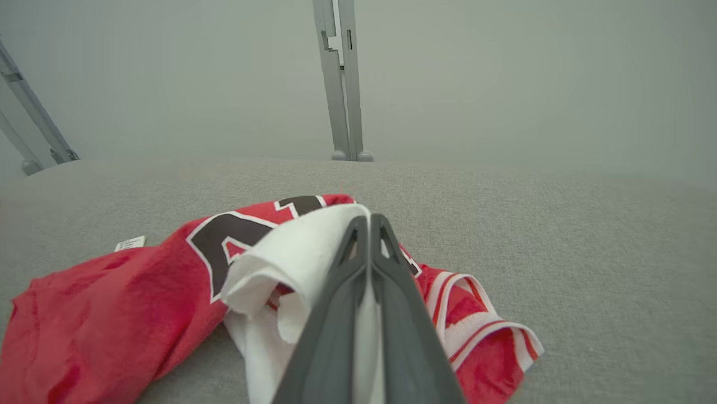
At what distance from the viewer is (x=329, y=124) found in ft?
2.184

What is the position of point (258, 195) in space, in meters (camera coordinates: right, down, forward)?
(-0.115, -0.006, 0.316)

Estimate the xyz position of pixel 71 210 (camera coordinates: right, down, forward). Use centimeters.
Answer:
(-34.9, 1.2, 32.2)

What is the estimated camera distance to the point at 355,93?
2.005ft

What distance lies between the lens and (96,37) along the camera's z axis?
653 millimetres

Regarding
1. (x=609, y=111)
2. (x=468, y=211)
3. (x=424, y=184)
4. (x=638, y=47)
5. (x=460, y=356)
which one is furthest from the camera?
(x=609, y=111)

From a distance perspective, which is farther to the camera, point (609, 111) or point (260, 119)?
point (260, 119)

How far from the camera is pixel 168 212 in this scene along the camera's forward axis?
11.75 inches

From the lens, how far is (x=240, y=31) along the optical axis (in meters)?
0.583

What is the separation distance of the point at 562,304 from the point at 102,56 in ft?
3.414

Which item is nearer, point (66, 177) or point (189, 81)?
point (66, 177)

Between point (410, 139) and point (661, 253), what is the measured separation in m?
0.485

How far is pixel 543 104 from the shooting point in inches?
21.29

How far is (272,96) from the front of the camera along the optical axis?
0.654 m

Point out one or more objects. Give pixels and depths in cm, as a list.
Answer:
- garment (112, 303): 14.4 cm

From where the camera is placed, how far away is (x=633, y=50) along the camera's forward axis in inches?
18.02

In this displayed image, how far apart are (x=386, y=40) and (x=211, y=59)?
406 millimetres

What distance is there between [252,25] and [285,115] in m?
0.194
